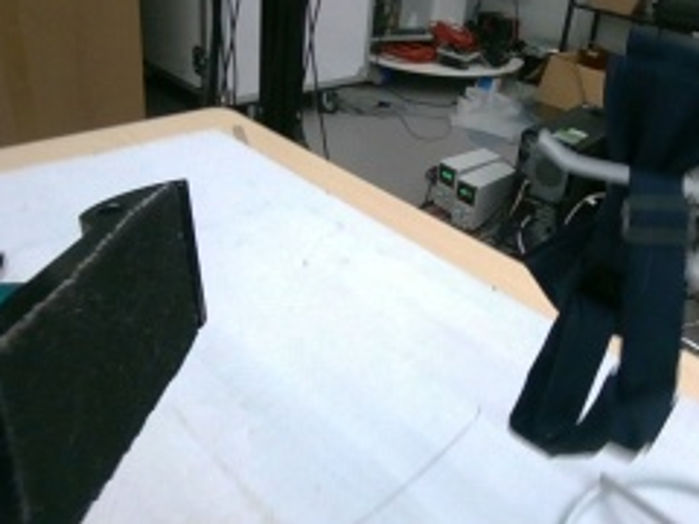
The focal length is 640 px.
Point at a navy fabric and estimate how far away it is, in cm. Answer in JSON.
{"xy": [604, 266], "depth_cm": 22.8}
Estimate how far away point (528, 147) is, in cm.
172.1
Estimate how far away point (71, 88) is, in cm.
186.0
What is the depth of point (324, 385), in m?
0.384
